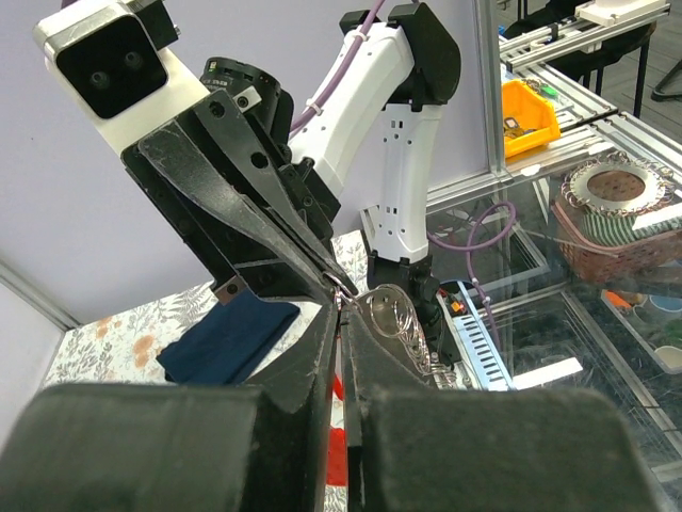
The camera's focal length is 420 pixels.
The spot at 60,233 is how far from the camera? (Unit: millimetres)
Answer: 820 millimetres.
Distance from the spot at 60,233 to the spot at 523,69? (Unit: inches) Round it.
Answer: 47 inches.
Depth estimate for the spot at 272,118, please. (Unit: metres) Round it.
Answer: 0.30 metres.
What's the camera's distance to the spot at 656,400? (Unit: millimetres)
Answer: 475 millimetres.
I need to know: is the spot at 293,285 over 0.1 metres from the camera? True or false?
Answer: True.
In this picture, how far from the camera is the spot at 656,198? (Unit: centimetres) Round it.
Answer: 67 centimetres.
